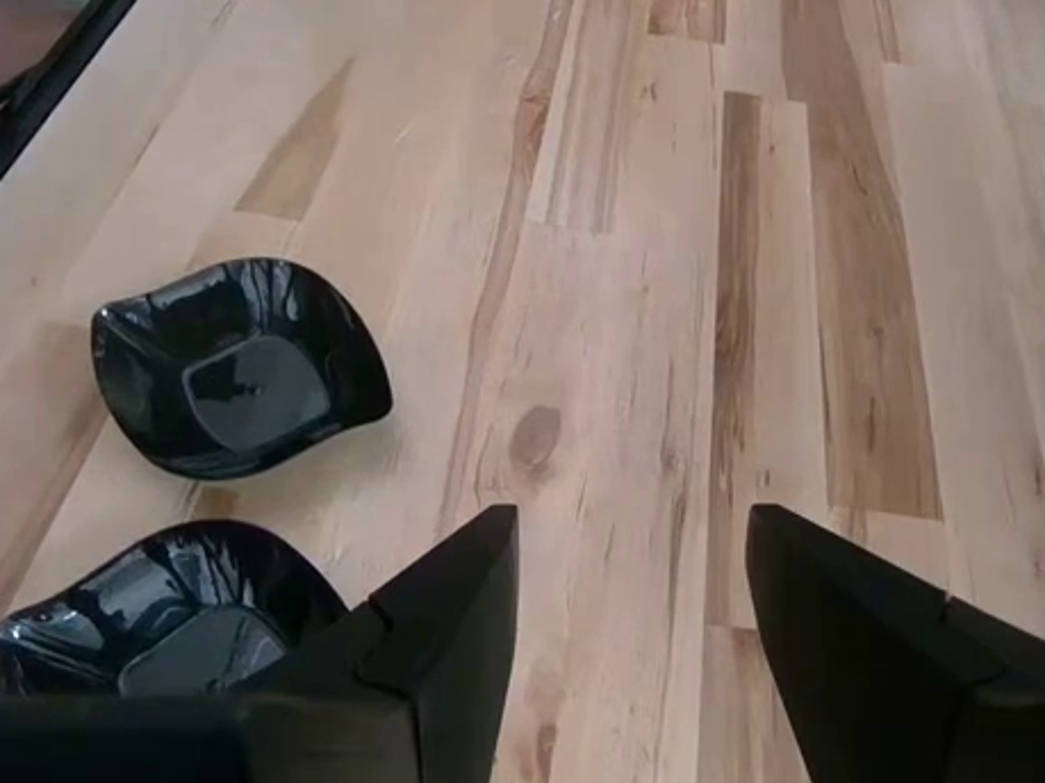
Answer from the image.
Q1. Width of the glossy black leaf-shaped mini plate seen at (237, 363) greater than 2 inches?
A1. Yep

